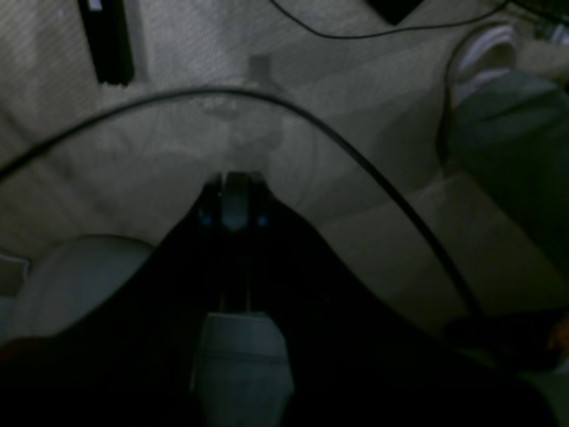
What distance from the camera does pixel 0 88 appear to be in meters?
0.20

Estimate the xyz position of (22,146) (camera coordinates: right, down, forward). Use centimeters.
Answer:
(-19.6, -5.0, 22.9)

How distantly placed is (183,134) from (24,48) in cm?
10.5

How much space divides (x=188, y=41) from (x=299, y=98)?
8.0 cm

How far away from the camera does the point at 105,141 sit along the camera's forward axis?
233 mm

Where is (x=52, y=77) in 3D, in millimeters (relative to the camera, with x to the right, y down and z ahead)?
(-148, -86, 196)

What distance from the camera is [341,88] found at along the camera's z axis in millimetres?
226

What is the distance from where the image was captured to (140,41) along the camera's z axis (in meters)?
0.19

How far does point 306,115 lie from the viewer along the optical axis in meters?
0.24

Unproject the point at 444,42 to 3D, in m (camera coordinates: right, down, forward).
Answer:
(0.101, -0.108, 0.212)

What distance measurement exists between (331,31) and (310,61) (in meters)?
0.02

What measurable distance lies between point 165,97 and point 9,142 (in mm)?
124

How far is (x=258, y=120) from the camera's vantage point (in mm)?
236

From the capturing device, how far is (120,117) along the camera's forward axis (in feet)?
0.73

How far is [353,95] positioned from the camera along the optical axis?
0.23 meters

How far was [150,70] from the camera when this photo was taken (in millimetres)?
202

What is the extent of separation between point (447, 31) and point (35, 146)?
0.961ft

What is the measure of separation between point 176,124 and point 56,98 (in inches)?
3.09
